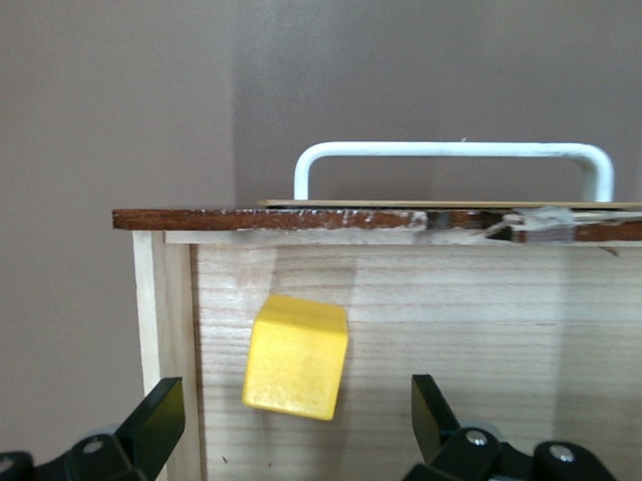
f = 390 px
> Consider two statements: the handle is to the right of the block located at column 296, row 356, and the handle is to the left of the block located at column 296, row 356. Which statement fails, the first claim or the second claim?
the second claim
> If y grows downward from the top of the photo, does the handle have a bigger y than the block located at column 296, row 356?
no
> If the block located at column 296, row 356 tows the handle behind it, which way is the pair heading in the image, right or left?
left
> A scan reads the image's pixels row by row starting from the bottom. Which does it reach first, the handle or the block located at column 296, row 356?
the block
